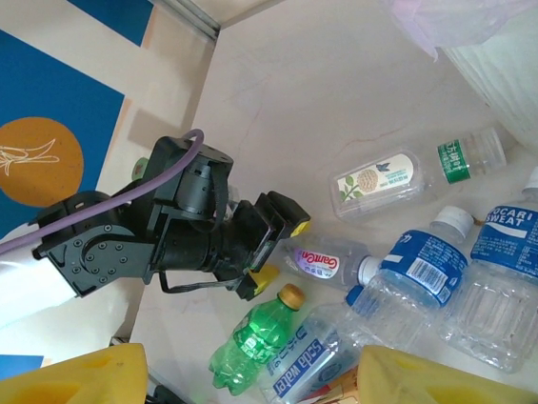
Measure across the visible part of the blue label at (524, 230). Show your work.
True size ≈ 4.5 cm
Opposite edges: (512, 268), (531, 210)
Size in the image = √((531 − 512)² + (268 − 210)²) = 61 px
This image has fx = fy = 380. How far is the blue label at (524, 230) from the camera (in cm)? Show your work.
Depth = focal length × true size / size in the image = 380 × 4.5 / 61 = 28.0 cm
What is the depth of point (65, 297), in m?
0.307
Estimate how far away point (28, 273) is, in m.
0.284
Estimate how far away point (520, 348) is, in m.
0.270
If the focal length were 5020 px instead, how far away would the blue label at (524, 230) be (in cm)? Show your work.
Depth = focal length × true size / size in the image = 5020 × 4.5 / 61 = 370.3 cm
